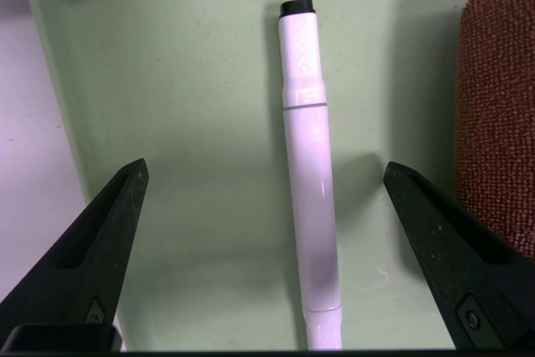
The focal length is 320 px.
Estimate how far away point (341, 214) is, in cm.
13.8
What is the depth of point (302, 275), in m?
0.13
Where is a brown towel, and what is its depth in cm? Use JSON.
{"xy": [506, 135], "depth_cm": 9.5}
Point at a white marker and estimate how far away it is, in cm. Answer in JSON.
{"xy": [306, 120], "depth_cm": 11.7}
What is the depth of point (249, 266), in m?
0.14
